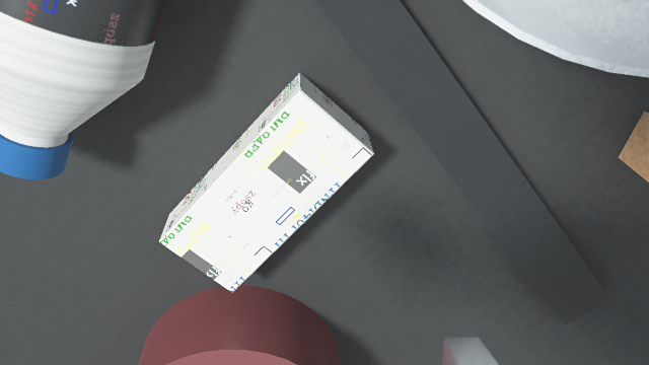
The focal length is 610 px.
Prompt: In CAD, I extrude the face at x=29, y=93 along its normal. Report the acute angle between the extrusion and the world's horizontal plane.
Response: 56°.

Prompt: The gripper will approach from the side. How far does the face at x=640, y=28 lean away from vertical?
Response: 13°.

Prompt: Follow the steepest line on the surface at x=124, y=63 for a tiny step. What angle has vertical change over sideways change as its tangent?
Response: 59°.

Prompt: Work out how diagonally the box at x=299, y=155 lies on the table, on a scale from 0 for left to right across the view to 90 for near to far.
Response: 47°.

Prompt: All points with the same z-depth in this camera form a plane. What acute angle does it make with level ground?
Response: 26°.

